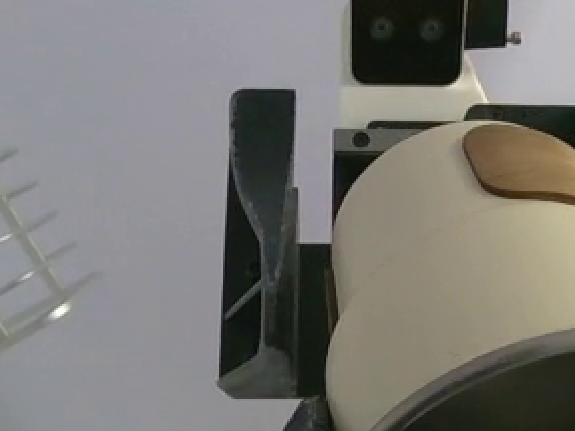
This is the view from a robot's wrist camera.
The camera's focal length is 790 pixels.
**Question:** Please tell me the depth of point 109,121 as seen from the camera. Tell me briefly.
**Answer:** 87.0 cm from the camera.

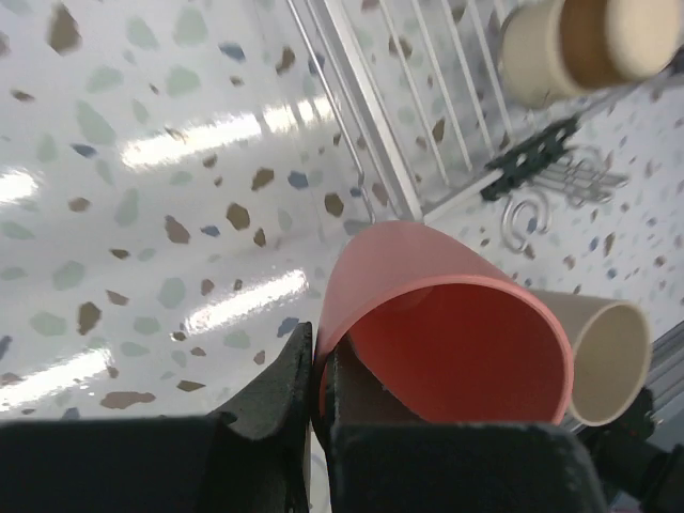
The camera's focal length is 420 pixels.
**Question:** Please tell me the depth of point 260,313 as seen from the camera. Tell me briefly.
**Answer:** 30.0 cm from the camera.

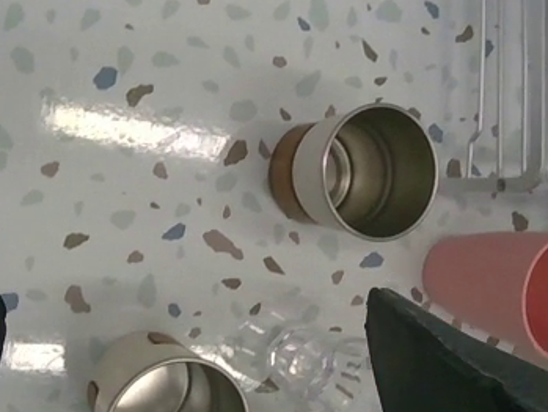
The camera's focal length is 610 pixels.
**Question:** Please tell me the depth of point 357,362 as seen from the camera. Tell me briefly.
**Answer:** 44.6 cm from the camera.

